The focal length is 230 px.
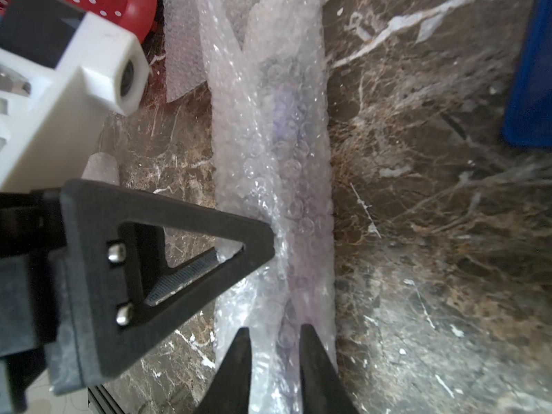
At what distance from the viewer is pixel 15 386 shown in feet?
0.222

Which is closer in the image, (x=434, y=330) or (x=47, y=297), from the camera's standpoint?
(x=47, y=297)

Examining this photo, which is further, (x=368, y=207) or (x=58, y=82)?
(x=368, y=207)

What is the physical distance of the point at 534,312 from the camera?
3.81 inches

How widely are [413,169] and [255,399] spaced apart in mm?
135

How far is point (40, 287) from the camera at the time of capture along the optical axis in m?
0.066

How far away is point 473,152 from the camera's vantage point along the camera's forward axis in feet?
0.353

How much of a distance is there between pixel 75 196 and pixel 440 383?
173 millimetres

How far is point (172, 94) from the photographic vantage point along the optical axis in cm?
27.0

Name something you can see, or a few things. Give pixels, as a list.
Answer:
- purple-tinted wine bottle [285,118]

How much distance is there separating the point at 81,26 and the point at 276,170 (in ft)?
0.334

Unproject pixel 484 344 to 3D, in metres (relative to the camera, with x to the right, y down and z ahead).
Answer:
(0.095, 0.059, 0.107)

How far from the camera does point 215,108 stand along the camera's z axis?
0.131m

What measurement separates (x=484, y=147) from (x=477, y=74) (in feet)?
0.103

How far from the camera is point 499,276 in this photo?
0.103m

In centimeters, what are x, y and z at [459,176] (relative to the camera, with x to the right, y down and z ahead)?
(8.8, -1.4, 11.1)

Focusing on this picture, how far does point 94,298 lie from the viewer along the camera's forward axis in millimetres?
70
